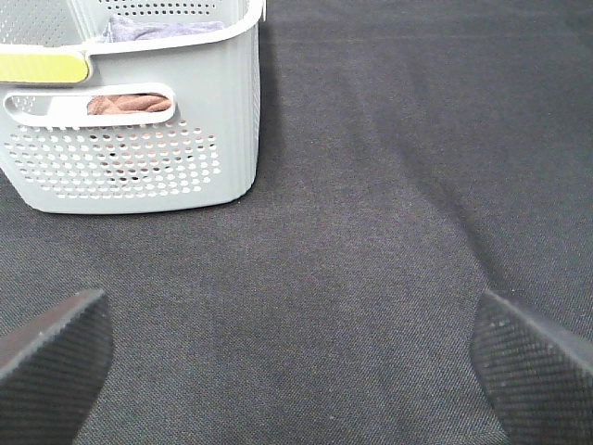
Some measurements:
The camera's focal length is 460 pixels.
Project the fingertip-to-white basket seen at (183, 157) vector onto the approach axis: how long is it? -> I'd say 28.1 cm.
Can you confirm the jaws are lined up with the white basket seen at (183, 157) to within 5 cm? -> no
